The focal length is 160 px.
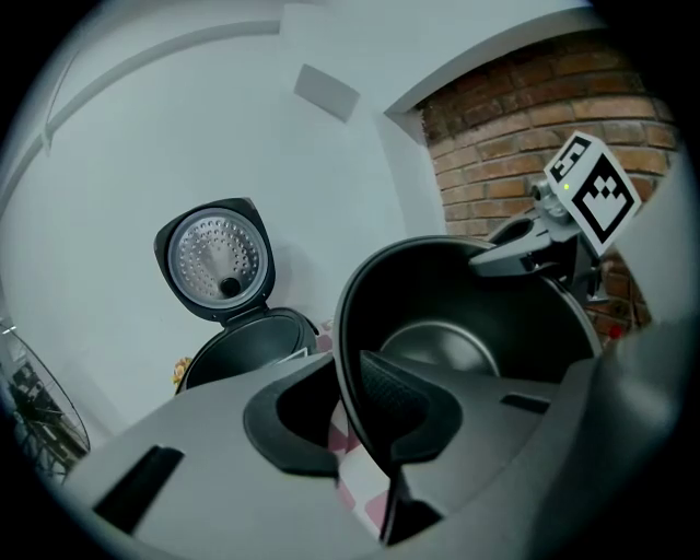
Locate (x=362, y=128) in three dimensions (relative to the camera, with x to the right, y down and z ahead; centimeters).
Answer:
(4.9, -50.8, 45.5)

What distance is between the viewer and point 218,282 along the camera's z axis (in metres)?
0.331

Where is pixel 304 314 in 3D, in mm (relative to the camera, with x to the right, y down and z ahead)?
(-157, 139, 570)

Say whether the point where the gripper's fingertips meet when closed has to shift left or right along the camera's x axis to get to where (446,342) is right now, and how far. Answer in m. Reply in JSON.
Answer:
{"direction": "right", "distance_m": 0.101}

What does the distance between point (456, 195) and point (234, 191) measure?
726 mm

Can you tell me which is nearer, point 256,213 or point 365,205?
point 256,213

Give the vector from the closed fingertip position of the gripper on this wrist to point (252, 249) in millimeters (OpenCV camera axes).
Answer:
(-234, -114, 242)

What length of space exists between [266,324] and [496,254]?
0.434m

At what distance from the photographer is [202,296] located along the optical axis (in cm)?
31.5

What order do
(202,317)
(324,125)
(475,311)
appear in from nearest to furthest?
1. (475,311)
2. (202,317)
3. (324,125)

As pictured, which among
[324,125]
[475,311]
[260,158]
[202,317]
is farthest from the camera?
[324,125]

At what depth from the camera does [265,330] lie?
35.5 centimetres

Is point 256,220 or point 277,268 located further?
point 277,268

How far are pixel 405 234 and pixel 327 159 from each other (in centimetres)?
38.4

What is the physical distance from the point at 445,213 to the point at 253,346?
0.748 m

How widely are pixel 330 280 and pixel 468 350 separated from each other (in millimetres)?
488

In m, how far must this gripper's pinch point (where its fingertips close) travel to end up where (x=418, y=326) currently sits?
0.089

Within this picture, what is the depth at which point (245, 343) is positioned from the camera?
0.340 m

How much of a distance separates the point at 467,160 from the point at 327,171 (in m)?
0.470

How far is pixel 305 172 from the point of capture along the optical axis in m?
0.492

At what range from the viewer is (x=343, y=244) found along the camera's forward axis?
593 millimetres

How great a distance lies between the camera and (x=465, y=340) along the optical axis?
159mm

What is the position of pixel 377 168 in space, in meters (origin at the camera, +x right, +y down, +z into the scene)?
(0.099, -0.359, 0.493)

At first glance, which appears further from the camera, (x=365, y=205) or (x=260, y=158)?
(x=365, y=205)

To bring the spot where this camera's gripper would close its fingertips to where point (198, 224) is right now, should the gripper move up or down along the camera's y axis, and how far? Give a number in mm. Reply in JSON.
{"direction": "up", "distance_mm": 165}

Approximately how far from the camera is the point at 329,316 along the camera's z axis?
61.3 cm

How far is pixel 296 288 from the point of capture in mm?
545
